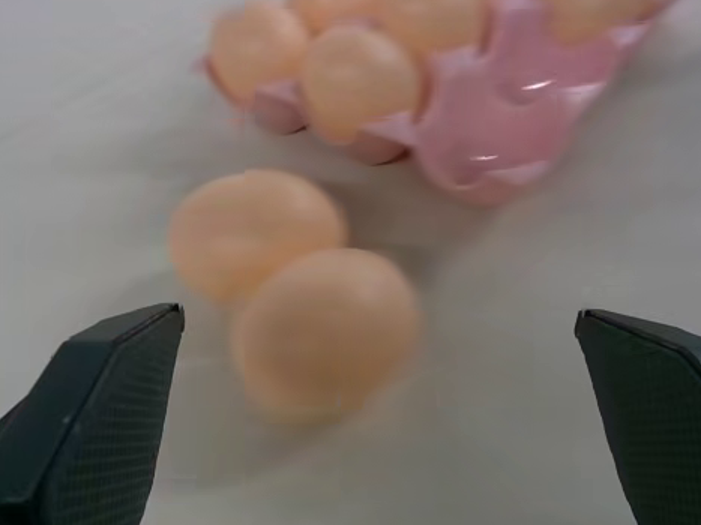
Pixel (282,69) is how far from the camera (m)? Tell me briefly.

Pixel (282,69) sits 0.199 metres from the camera.

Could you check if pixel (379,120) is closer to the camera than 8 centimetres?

no

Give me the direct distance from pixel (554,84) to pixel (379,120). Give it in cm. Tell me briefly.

As the crow flies, pixel (554,84) to pixel (379,120) is 6.0 centimetres.

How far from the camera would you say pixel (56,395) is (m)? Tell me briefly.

Seen from the camera, pixel (56,395) lies at a depth of 0.065 metres.

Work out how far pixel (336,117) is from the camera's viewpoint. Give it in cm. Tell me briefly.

From the viewpoint of this photo, pixel (336,117) is 18.7 centimetres away.

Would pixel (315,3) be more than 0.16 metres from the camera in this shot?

yes

